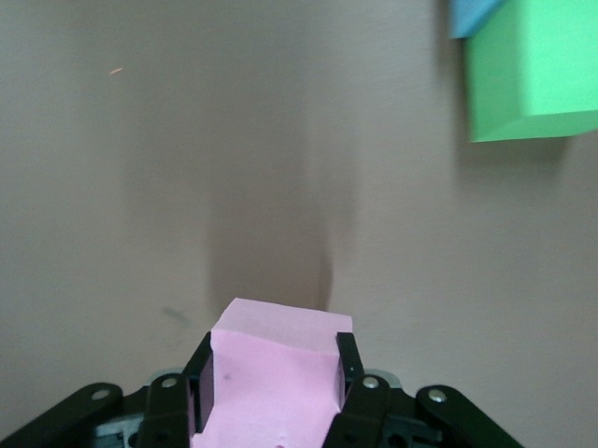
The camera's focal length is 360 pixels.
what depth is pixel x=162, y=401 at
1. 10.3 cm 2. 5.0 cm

1. 10.3 cm

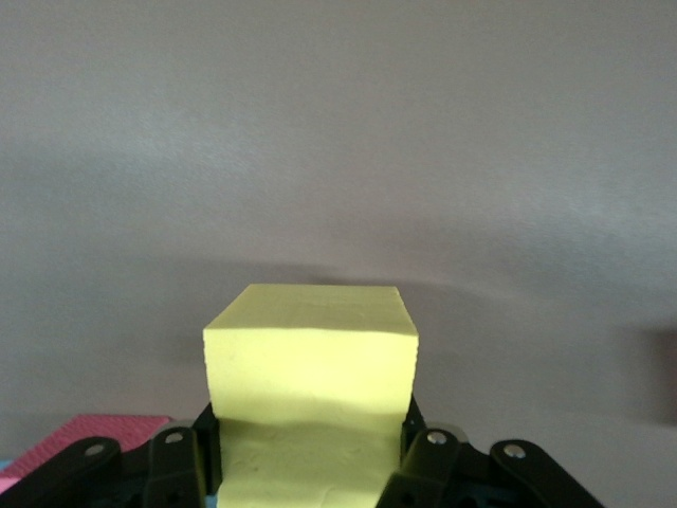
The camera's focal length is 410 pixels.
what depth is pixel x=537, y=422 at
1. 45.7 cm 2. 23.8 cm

2. 23.8 cm

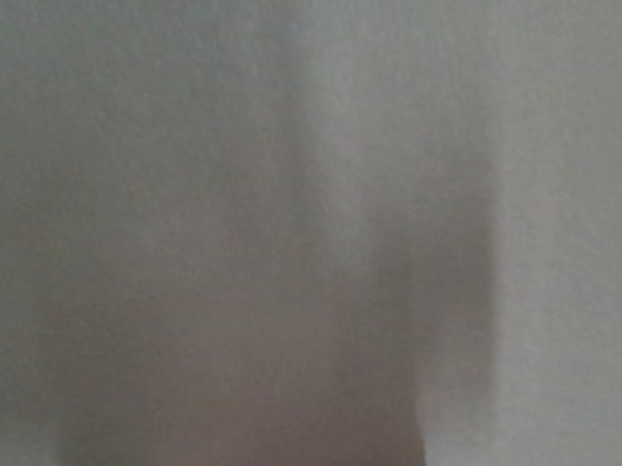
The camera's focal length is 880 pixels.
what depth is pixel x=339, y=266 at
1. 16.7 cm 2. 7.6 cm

1. 16.7 cm

